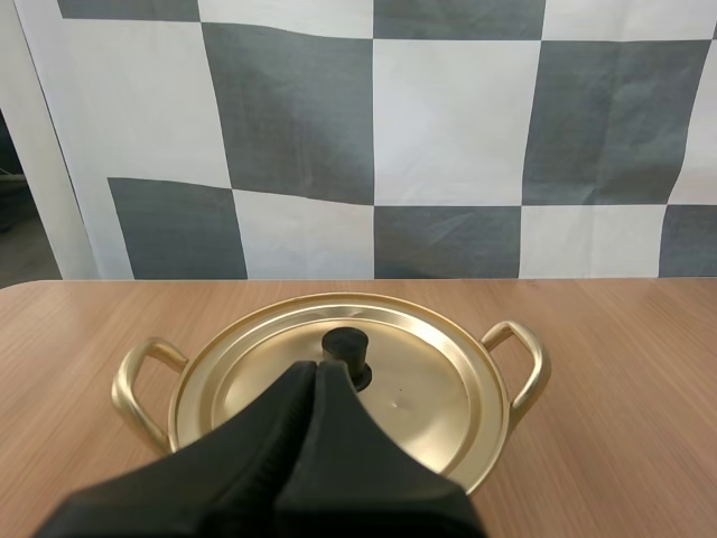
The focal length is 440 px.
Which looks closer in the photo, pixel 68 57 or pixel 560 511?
pixel 560 511

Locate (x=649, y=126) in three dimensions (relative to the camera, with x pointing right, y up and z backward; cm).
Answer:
(27.9, 14.0, -42.5)

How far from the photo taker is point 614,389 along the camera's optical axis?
0.326 m

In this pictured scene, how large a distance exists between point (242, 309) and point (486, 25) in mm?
350

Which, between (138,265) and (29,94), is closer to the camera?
(29,94)

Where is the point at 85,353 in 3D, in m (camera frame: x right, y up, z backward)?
(-0.231, -0.070, -0.355)

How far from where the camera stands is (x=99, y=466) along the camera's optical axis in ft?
0.868

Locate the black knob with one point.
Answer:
(345, 343)

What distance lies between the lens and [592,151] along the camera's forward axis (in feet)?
1.433

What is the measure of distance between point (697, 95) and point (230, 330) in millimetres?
472

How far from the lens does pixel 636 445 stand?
28.0 centimetres

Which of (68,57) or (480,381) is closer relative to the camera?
(480,381)

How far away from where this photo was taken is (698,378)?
33.6cm

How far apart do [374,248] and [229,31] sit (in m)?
0.247

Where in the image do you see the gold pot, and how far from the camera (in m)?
[539, 376], 0.217 m

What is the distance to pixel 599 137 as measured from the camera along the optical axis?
1.417ft

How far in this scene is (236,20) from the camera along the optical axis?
39.4 cm

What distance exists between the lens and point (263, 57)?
0.405 m

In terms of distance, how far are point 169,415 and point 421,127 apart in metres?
0.337
